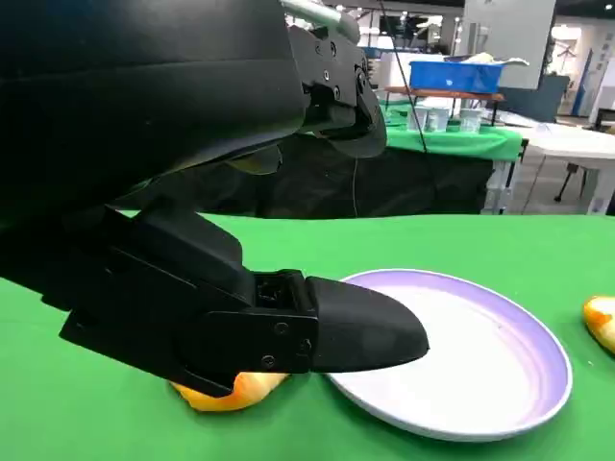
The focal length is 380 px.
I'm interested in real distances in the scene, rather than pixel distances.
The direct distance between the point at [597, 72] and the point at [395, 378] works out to 231.4 inches.
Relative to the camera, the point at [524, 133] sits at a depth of 46.6 inches.
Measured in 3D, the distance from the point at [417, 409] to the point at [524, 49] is 52.0 inches.
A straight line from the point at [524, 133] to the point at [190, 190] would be 40.2 inches long.
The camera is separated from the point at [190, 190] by 36.4 inches.
